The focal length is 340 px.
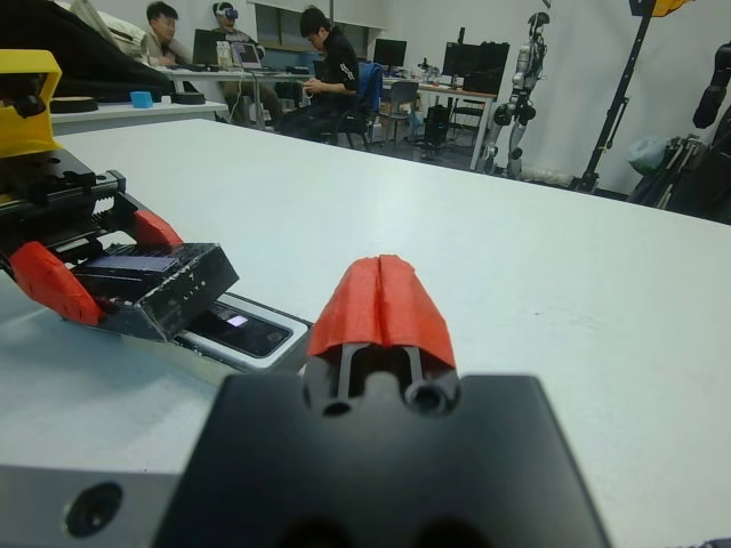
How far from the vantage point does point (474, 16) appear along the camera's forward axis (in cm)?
306.1

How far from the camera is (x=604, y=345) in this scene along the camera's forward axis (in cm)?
24.0

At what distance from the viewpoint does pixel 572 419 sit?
7.16 inches

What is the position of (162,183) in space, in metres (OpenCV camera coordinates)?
(-0.287, -0.151, 0.456)

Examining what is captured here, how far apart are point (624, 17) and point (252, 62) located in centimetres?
299.1

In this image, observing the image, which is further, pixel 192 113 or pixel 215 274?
pixel 192 113

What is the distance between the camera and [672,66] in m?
2.352

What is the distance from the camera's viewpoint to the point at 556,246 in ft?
1.269

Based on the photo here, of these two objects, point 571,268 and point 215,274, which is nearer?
point 215,274

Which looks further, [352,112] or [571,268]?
[352,112]

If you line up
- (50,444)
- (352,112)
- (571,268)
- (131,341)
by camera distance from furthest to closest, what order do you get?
(352,112), (571,268), (131,341), (50,444)

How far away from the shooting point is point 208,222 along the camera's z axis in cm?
36.3

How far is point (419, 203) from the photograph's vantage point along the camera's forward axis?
1.529ft

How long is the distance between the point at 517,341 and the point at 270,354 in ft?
0.538

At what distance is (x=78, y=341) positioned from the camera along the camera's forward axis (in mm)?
201

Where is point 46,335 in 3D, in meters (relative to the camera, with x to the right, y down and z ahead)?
(-0.200, 0.024, 0.202)

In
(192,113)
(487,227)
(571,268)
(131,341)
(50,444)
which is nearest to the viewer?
(50,444)

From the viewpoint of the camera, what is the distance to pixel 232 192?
0.449m

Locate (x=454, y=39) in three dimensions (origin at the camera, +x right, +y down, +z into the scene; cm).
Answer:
(73.9, -244.0, 322.6)

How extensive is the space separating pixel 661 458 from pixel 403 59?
4.195m

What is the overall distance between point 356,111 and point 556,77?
172.0cm

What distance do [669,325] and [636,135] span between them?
325.6 centimetres

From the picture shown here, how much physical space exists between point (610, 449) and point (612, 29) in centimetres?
358.6
